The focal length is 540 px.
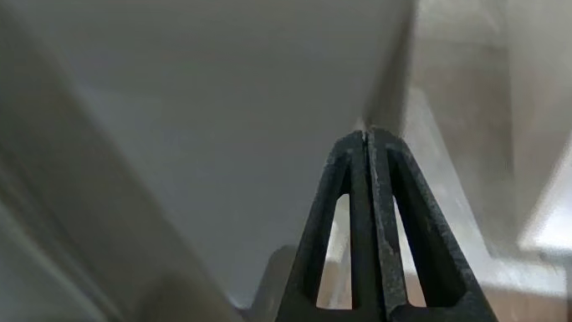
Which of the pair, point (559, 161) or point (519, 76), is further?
point (519, 76)

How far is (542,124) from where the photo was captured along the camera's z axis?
0.716 m

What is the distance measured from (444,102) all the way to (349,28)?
794 millimetres

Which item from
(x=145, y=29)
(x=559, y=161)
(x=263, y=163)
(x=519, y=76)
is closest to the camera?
(x=263, y=163)

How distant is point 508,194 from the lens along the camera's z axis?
929 millimetres

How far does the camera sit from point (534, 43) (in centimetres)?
83.3

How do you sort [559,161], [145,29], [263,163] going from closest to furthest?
1. [263,163]
2. [145,29]
3. [559,161]

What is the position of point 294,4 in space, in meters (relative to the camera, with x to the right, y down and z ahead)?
(0.007, -0.106, 0.368)

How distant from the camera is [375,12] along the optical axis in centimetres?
36.1

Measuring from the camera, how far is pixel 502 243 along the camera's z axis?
2.851ft

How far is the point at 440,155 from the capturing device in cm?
100.2

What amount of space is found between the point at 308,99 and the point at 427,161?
726 millimetres

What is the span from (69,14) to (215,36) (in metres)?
0.102

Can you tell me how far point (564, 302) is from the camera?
79.8 centimetres

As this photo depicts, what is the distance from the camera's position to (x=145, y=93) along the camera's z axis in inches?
12.90

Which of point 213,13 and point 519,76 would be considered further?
point 519,76

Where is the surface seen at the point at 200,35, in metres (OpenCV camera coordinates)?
(-0.054, -0.081, 0.357)

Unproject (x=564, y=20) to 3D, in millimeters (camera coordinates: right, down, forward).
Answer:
(363, -183, 677)

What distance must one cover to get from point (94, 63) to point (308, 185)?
160 millimetres

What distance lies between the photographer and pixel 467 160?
3.250 ft

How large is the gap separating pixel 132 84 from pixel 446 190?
728 mm

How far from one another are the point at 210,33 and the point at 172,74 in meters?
0.042
